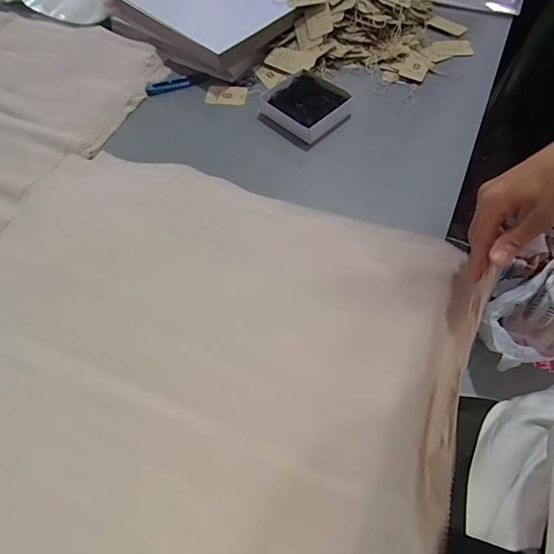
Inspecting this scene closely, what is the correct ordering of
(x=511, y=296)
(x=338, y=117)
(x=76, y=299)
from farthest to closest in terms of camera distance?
1. (x=511, y=296)
2. (x=338, y=117)
3. (x=76, y=299)

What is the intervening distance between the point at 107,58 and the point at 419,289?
61.5cm

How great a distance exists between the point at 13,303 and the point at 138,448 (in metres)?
0.197

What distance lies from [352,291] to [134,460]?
0.908 feet

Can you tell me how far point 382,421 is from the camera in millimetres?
395

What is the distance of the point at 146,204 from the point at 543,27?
3.004ft

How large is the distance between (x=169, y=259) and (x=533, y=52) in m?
0.924

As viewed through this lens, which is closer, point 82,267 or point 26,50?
point 82,267

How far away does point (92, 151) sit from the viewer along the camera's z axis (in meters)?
0.579

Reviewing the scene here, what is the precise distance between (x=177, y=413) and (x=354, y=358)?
18.6cm

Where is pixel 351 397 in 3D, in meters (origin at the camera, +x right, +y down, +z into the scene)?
(0.075, 0.121, 0.402)

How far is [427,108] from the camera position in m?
0.628

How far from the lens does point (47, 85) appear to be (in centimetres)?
63.7

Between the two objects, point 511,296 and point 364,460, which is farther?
point 511,296

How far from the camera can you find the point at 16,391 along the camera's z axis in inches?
14.71

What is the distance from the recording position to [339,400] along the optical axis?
0.400 meters

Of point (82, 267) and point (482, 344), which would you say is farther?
point (482, 344)

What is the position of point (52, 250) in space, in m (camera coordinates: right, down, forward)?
(-0.243, -0.029, 0.434)

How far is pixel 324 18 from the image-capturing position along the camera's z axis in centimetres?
65.7

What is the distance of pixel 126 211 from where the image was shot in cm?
46.2

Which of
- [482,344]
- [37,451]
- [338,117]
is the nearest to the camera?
[37,451]

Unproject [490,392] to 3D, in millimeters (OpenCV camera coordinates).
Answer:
(557, 301, 1044)

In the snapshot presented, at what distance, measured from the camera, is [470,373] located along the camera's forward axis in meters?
1.066
